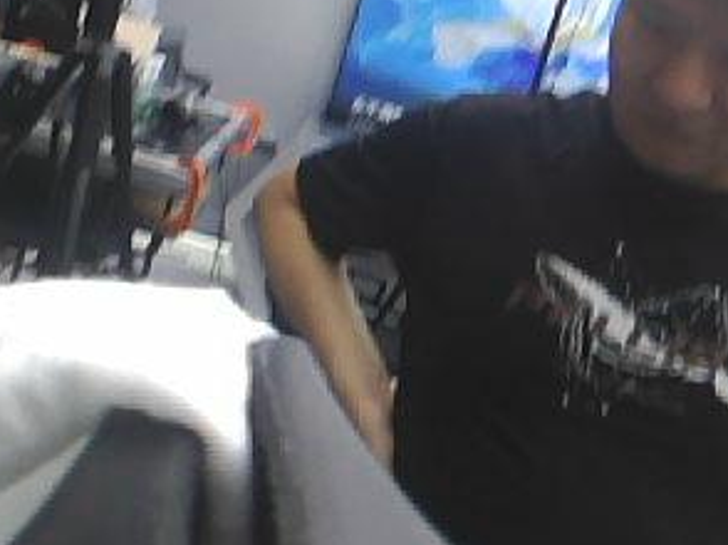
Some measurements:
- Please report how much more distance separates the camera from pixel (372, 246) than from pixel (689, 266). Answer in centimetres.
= 16.4
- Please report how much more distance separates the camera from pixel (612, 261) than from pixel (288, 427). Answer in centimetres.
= 84.3
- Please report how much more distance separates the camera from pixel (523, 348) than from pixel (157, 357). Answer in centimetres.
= 86.4
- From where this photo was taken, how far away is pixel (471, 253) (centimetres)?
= 99.1
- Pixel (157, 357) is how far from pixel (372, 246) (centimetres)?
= 98.2
